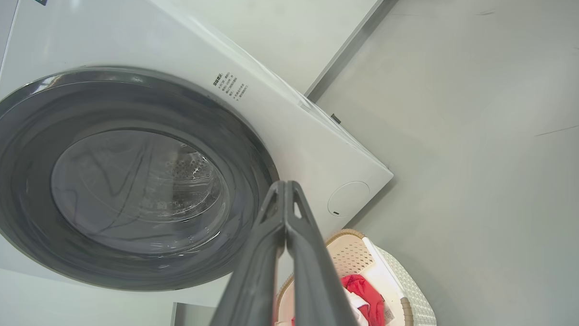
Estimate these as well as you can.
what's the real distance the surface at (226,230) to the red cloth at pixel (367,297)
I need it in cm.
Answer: 32.0 centimetres.
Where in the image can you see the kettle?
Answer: Not in view.
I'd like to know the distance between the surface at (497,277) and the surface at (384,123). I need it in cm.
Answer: 46.3 centimetres.
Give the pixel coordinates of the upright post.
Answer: Not visible.
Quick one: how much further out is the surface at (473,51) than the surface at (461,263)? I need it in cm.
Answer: 17.1 centimetres.
